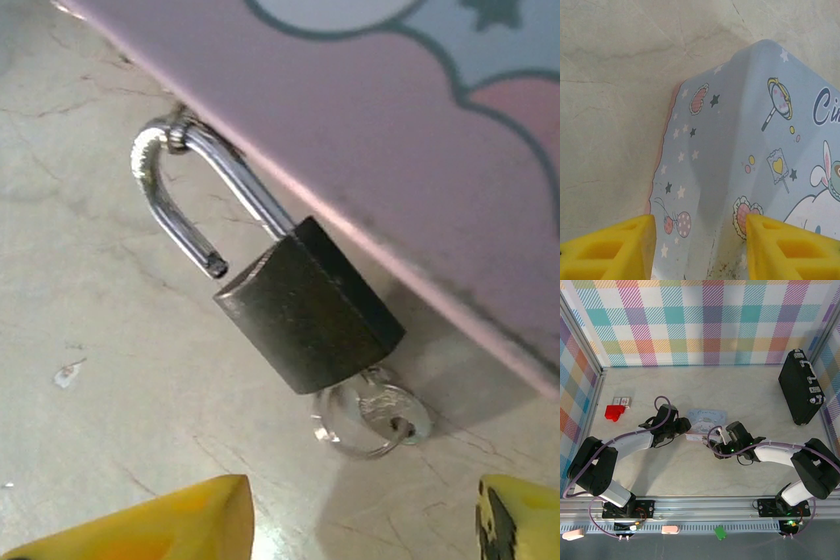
> What planar move lines the claw up with the silver key at (394, 411), no forward motion?
right 7 millimeters; up 2 millimeters
> What planar move lines the claw up with the small padlock at (309, 312), no forward motion?
1. left 10 millimeters; up 31 millimeters 2. left 10 millimeters; down 31 millimeters
1
> Camera-to-small padlock at (309, 312) range?
1. 215 millimeters 2. 92 millimeters 3. 140 millimeters 4. 329 millimeters
2
> Does the TCP fall short of the silver key at (394, 411) after 10 millimeters along its heading?
1. Yes 2. No
1
